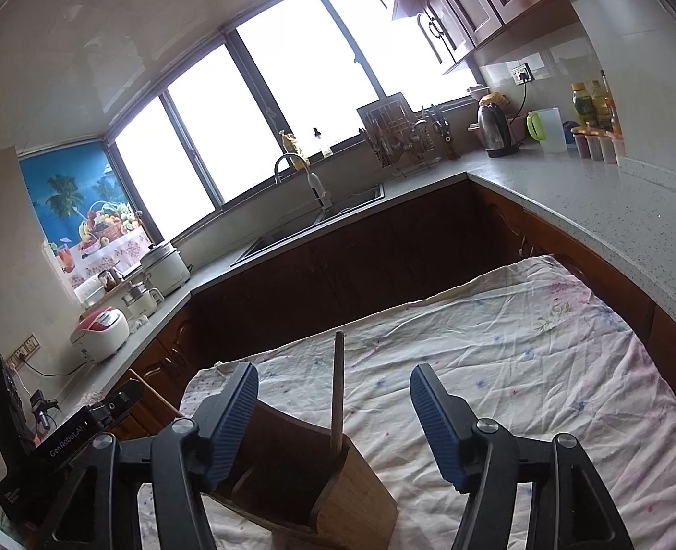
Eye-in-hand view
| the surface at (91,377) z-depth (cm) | 94 |
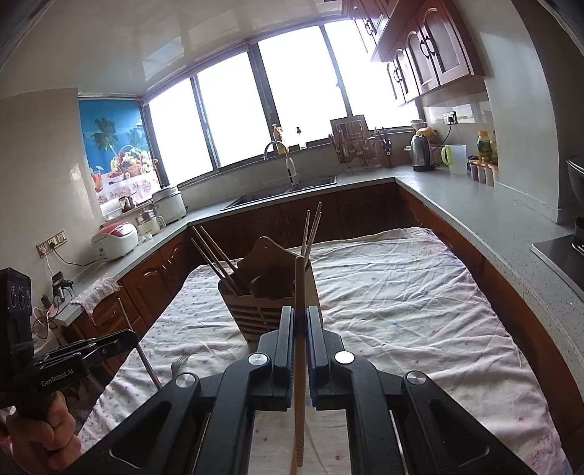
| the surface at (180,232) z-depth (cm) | 154 |
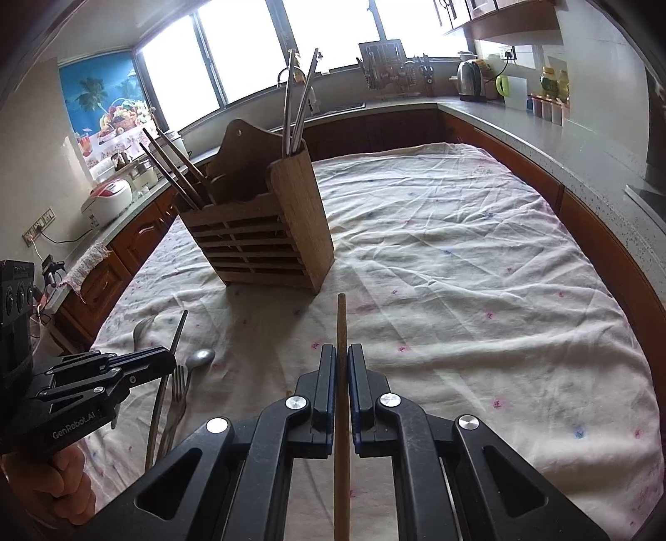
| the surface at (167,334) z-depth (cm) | 28 |
